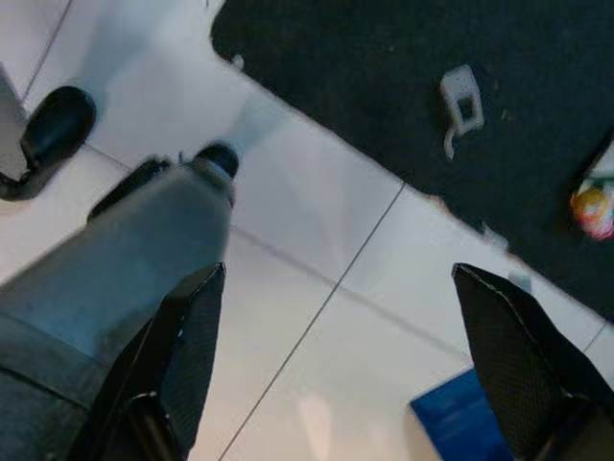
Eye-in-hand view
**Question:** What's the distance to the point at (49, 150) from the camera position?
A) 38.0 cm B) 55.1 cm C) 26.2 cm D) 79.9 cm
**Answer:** B

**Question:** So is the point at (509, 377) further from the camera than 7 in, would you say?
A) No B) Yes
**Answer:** A

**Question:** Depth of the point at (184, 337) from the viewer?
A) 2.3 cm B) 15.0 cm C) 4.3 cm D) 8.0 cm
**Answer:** D

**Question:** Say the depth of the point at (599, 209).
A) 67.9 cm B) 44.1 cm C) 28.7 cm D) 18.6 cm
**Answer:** A

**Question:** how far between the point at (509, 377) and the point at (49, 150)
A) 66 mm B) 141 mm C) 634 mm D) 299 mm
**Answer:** C

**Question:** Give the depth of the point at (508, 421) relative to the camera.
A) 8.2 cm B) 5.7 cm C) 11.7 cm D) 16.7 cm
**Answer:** A

